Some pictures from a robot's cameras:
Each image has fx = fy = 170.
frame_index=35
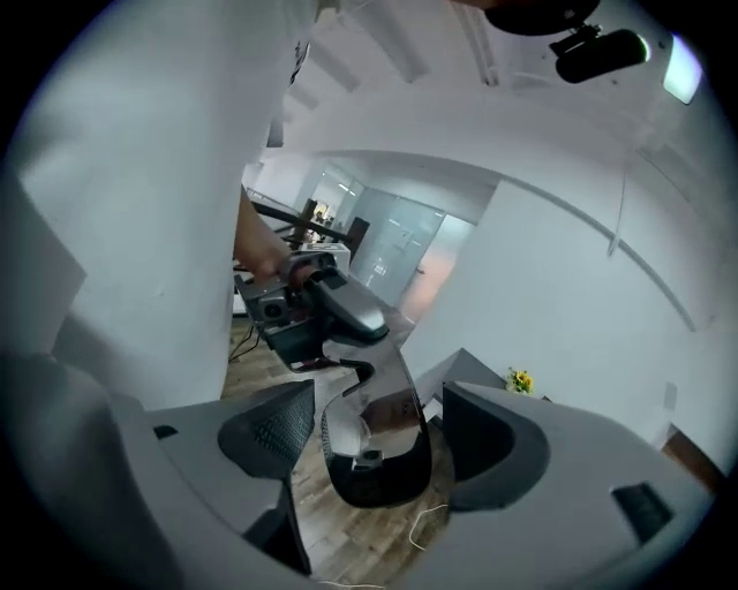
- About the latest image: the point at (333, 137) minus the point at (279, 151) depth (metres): -0.91
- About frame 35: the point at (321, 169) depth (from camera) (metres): 3.19
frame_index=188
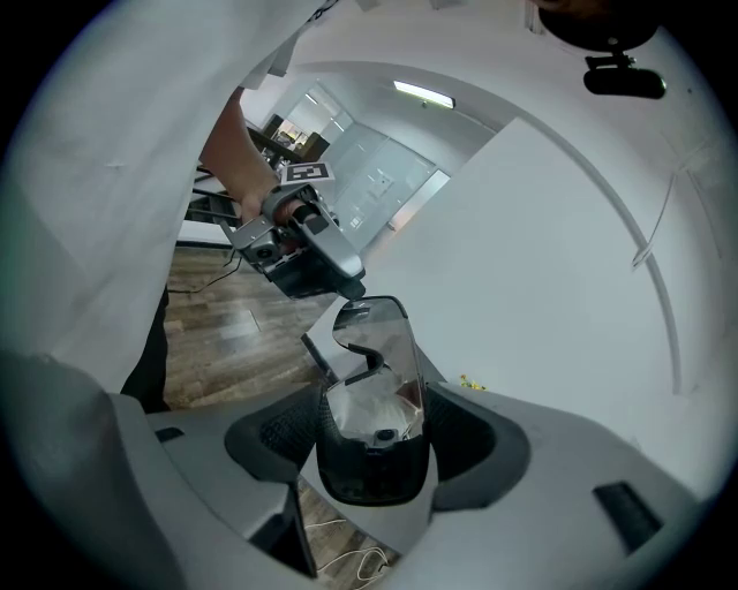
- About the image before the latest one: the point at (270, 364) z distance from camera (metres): 1.16
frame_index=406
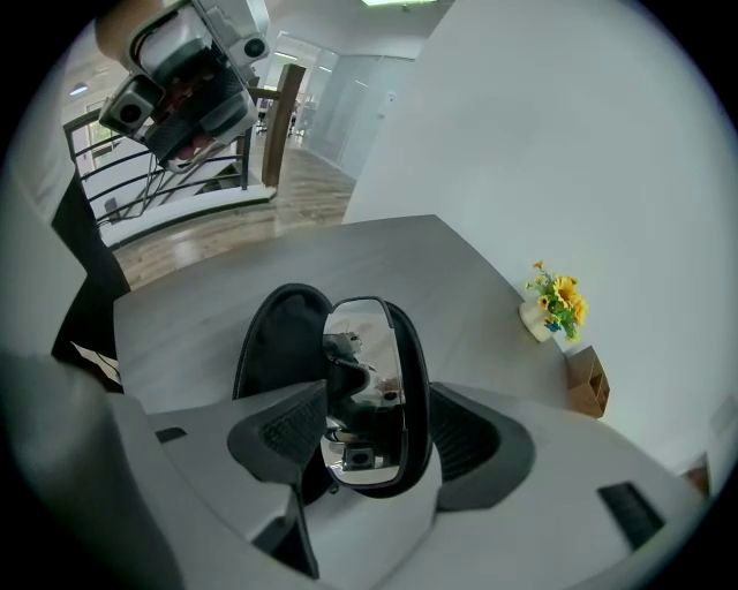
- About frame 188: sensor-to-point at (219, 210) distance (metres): 1.27
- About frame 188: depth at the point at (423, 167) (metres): 2.42
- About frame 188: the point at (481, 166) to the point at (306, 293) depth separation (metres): 0.46
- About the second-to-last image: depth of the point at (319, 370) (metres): 1.21
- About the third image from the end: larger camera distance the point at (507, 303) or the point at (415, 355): point at (415, 355)
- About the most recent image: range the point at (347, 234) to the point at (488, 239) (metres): 0.50
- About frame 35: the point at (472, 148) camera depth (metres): 1.12
